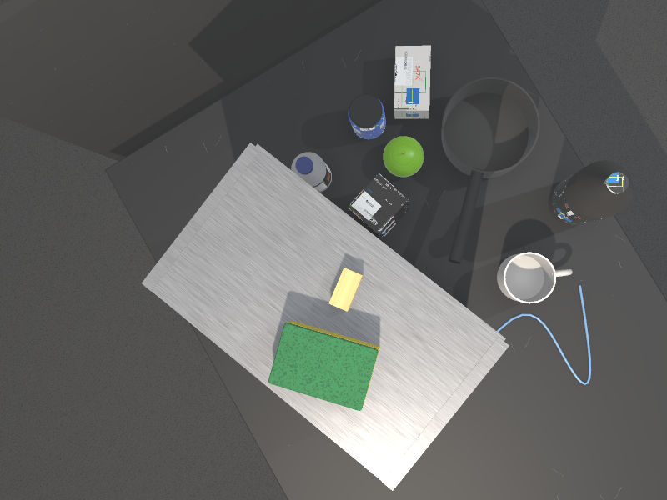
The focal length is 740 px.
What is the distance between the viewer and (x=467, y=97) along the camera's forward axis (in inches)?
55.30

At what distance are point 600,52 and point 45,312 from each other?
1.881m

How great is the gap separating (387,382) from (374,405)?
0.027m

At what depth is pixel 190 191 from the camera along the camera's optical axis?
1.461 metres

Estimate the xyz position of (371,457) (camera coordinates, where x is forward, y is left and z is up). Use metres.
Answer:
(0.775, -0.040, -0.217)

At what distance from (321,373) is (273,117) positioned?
0.807 metres

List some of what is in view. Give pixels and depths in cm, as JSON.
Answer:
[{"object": "box", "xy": [412, 82], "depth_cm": 134.7}, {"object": "mug", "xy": [528, 277], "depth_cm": 138.3}, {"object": "block", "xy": [346, 289], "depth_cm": 76.6}, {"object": "sponge", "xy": [323, 364], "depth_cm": 74.6}]

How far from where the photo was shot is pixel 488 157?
1.397 metres

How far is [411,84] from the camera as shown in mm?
1347

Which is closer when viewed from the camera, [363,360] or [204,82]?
[363,360]

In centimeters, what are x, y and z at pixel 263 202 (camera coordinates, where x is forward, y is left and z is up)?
(79.6, 7.5, 5.1)

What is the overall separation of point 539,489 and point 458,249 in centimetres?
48.3

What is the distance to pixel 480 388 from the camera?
1.390m

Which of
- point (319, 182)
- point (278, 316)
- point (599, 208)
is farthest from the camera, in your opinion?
point (319, 182)

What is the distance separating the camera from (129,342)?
91.37 inches

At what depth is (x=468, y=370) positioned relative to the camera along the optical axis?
0.767 metres

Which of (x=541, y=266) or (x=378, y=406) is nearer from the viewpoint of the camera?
(x=378, y=406)

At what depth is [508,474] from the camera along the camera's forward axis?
1380mm
